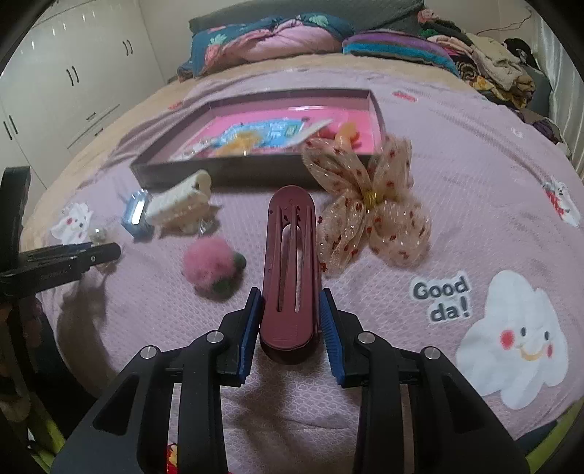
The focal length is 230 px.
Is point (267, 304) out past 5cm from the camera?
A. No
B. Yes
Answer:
B
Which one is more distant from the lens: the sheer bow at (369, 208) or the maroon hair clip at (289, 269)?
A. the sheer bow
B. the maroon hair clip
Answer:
A
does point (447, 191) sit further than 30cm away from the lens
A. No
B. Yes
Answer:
A
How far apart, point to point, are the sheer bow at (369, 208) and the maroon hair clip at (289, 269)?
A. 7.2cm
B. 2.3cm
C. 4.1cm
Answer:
A
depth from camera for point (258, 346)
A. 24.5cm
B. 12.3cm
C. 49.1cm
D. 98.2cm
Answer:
B
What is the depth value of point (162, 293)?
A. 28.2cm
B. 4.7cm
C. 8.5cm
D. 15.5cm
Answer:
D
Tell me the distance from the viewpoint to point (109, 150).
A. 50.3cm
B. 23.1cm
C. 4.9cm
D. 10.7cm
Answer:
A
